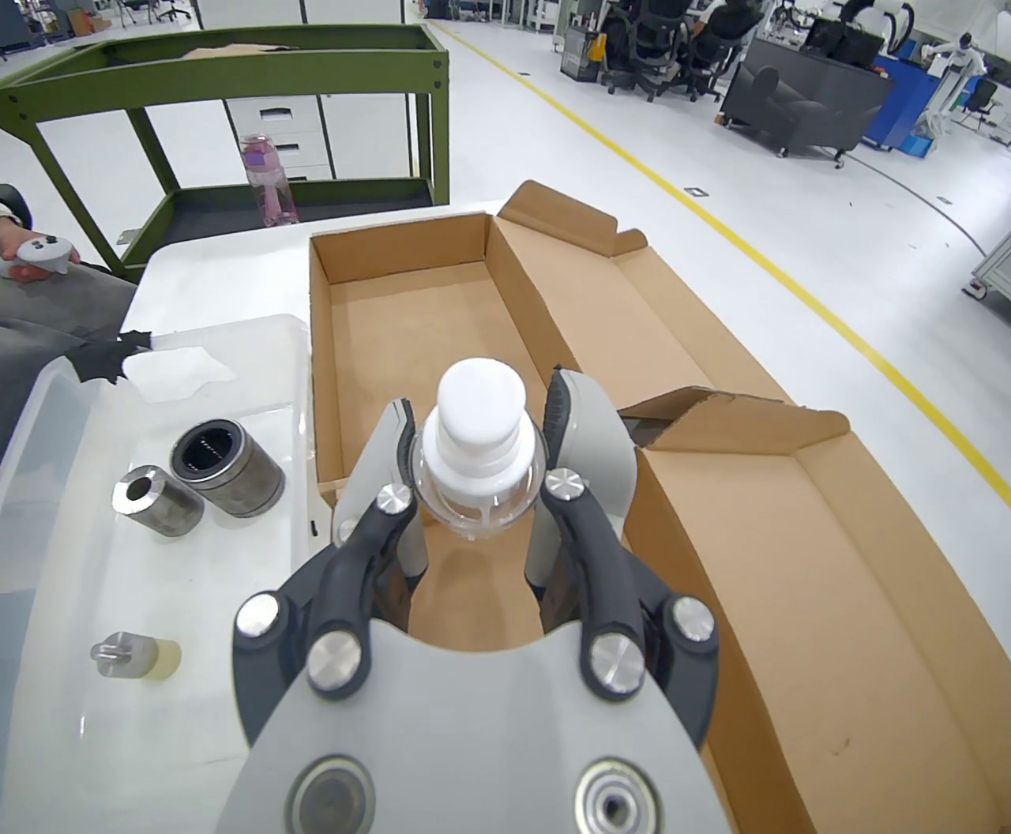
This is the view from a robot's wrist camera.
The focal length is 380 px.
Input: If you start at the bottle near <261, 160> and move toward the shiny steel bushing near <243, 485> in the picture, do you go down or up?
Output: down
Input: To reach the bottle near <261, 160>, which is stationary, would the shiny steel bushing near <243, 485> move closer to the camera or farther from the camera?
Output: farther
